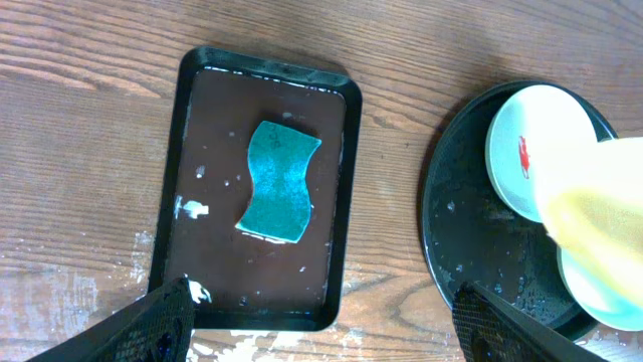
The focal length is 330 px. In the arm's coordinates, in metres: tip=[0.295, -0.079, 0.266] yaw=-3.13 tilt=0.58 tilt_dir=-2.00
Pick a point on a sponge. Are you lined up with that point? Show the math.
Sponge: pixel (277, 182)
Spot straight below the gripper: (255, 229)
Offset right in the image ≈ 0.022 m
Offset up in the image ≈ 0.049 m
Image right, in the arm's axes = (cos(yaw), sin(yaw)) = (cos(-3.13), sin(-3.13)) = (-1.000, -0.012)
Image up, in the arm's axes = (-sin(yaw), cos(yaw)) = (0.012, -1.000)
Move = offset right · image right + offset up · image up = 0.022 · (-1.000, -0.012) + 0.049 · (0.012, -1.000) = (-0.021, -0.049) m
Goal = tip + move = (0.295, -0.079) + (-0.021, -0.049) = (0.274, -0.128) m
Length of the move = √((-0.021)² + (-0.049)²) = 0.053 m
Lined up (within 0.02 m)? 0.053 ≥ 0.02, so no
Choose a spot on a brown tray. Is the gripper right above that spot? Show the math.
Brown tray: pixel (201, 151)
Spot straight below the gripper: (255, 229)
Offset right in the image ≈ -0.057 m
Offset up in the image ≈ 0.081 m
Image right, in the arm's axes = (cos(yaw), sin(yaw)) = (cos(-3.13), sin(-3.13)) = (-1.000, -0.012)
Image up, in the arm's axes = (-sin(yaw), cos(yaw)) = (0.012, -1.000)
Move = offset right · image right + offset up · image up = -0.057 · (-1.000, -0.012) + 0.081 · (0.012, -1.000) = (0.058, -0.080) m
Goal = tip + move = (0.295, -0.079) + (0.058, -0.080) = (0.353, -0.159) m
Length of the move = √(0.058² + (-0.080)²) = 0.099 m
Lined up (within 0.02 m)? 0.099 ≥ 0.02, so no
